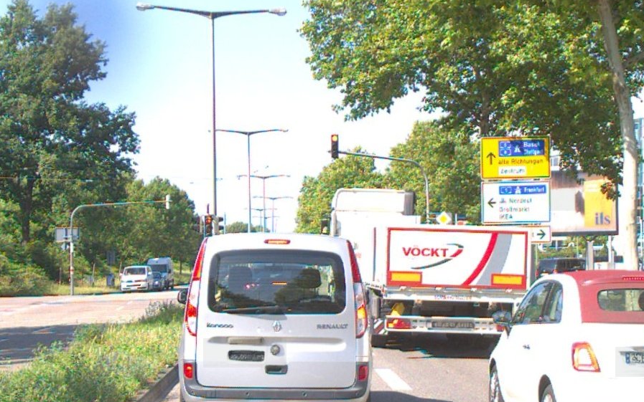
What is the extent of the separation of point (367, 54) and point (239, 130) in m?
43.7

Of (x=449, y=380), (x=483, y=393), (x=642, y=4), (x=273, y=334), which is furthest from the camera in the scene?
(x=642, y=4)

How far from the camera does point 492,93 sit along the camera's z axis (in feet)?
125

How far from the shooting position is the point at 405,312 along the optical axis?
20776 millimetres

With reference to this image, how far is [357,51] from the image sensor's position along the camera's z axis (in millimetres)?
34166

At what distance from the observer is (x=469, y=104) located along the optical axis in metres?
37.4

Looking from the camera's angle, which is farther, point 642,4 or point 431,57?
point 431,57

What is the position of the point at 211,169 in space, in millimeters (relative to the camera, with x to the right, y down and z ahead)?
(-3936, -1070, 41165)

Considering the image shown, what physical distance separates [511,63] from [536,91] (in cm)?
464

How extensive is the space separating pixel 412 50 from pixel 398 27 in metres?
1.29

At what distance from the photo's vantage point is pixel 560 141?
36.1m

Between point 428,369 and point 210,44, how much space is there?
2577 cm

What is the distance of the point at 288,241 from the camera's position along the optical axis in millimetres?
10006

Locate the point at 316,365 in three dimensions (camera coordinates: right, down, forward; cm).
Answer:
(-4, 134, 987)

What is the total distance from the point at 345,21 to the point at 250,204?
43110mm

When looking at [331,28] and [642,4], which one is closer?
[642,4]

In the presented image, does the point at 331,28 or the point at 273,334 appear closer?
the point at 273,334

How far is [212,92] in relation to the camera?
41.4m

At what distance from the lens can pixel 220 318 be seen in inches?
388

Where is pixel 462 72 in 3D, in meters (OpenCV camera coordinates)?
(4.83, -4.23, 40.35)

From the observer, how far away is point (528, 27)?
103 feet

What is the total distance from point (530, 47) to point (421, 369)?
51.5 ft

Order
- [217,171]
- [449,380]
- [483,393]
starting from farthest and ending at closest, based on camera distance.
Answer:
[217,171] → [449,380] → [483,393]
